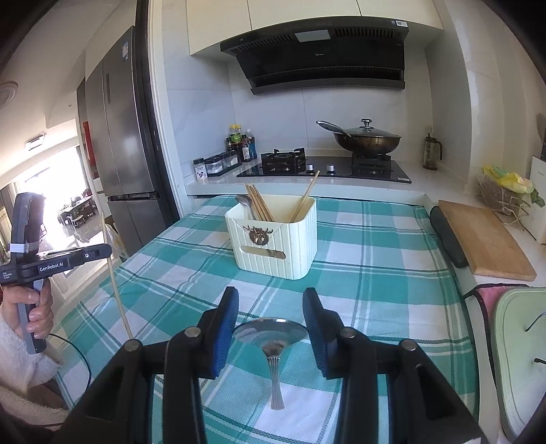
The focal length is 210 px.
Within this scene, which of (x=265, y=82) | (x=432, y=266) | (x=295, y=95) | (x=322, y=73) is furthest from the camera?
(x=295, y=95)

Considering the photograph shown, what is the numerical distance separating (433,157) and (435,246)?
0.733 meters

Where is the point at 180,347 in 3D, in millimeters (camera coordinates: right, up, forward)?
(-34, -42, 66)

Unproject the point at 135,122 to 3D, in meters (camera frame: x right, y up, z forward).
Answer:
(-0.681, 0.582, 0.794)

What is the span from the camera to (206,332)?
77mm

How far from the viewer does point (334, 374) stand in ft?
0.210

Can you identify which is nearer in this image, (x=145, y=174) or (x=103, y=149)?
(x=145, y=174)

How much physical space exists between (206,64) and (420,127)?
1.280 metres

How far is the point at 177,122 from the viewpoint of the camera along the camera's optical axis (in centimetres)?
82.3

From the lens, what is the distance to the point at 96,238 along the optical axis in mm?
3261

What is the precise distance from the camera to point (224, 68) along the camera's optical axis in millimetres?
1014

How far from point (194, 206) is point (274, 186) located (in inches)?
18.35

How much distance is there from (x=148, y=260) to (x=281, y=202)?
0.398 meters

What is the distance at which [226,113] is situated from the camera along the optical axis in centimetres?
114.4

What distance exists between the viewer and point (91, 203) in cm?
351.1

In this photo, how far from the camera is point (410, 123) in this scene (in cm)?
85.0

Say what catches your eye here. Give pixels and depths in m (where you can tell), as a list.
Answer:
- cream utensil holder [273,239]: 0.366 m
- steel spoon [271,336]

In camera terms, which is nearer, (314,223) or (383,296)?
(383,296)
